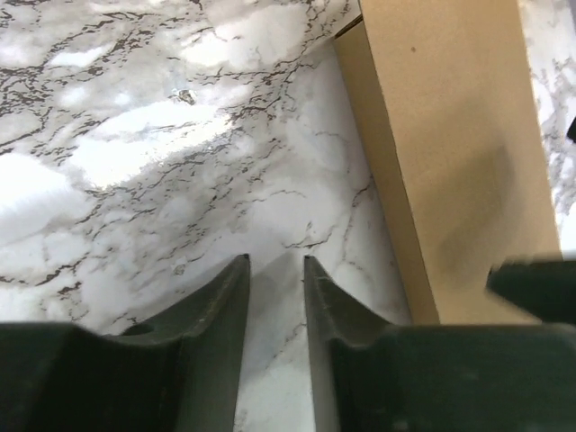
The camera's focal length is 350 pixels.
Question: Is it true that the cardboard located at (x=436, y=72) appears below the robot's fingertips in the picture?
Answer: No.

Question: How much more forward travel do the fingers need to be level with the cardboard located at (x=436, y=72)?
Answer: 0.053 m along the approach axis.

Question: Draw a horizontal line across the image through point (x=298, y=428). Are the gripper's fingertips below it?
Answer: No.

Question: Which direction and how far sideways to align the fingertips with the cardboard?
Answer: 0.065 m to the right, more or less.

